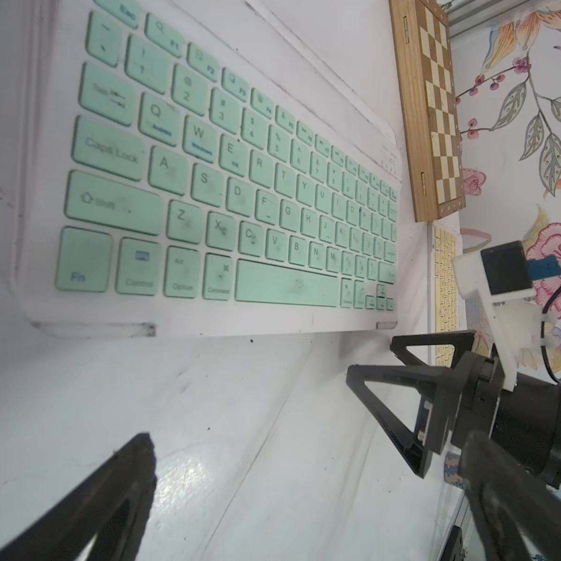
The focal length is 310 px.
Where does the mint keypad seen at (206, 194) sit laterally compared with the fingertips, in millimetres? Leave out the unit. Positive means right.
-47

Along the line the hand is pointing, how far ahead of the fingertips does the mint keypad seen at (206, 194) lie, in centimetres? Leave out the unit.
7.8

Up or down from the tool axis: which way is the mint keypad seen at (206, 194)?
up

